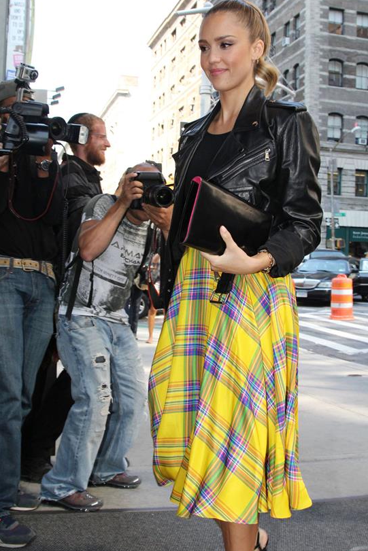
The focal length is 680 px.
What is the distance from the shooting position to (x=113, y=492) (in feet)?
12.6

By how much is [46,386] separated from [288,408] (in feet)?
6.99

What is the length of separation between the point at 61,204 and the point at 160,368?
144 centimetres

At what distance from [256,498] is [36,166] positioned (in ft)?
6.79

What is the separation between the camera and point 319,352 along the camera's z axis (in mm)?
11001

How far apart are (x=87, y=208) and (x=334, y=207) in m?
32.5

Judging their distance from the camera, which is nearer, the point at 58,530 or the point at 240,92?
the point at 240,92

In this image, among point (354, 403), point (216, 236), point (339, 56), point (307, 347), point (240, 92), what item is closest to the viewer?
point (216, 236)

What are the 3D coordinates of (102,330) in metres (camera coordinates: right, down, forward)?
(-0.43, 0.29, 3.60)

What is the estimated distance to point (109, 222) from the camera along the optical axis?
3.37 m

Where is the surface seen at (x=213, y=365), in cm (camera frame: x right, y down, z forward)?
(9, 28, 211)

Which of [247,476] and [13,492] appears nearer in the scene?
[247,476]

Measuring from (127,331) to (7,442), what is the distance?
0.93 metres

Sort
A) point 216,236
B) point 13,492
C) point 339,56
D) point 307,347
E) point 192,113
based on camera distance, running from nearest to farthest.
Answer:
point 216,236
point 13,492
point 307,347
point 339,56
point 192,113

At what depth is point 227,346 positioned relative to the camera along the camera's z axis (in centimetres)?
210

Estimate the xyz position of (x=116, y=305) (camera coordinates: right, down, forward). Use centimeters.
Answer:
(-36, 16, 365)

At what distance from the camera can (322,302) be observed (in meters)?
21.2

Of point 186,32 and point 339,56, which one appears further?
point 186,32

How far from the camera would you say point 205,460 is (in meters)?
2.07

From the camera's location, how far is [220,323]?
83.6 inches

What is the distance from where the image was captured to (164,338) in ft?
7.68

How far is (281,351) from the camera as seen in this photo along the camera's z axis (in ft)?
7.01

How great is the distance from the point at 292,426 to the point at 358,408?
431 cm
